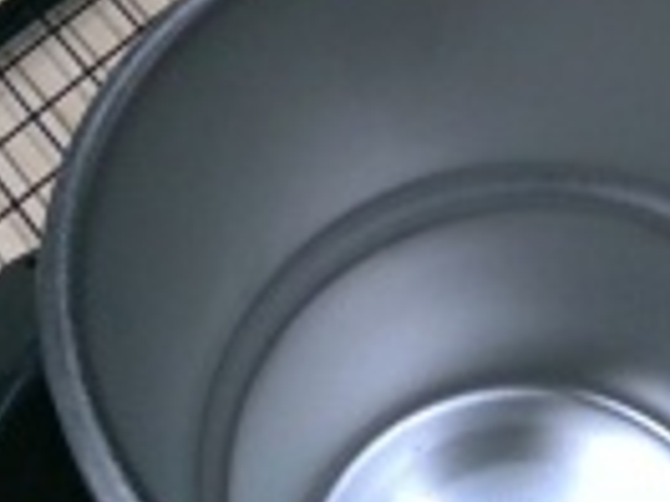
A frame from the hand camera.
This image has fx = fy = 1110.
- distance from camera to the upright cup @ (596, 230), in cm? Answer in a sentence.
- From the lens, the upright cup @ (596, 230) is about 11 centimeters away.
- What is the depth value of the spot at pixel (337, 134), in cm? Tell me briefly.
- The spot at pixel (337, 134) sits 10 centimeters from the camera.
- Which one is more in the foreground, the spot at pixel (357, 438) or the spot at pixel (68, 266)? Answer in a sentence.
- Between the spot at pixel (357, 438) and the spot at pixel (68, 266), the lens is nearest to the spot at pixel (68, 266).
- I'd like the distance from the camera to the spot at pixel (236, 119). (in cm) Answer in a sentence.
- The spot at pixel (236, 119) has a depth from the camera of 9 centimeters.
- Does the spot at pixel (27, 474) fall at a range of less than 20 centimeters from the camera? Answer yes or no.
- yes
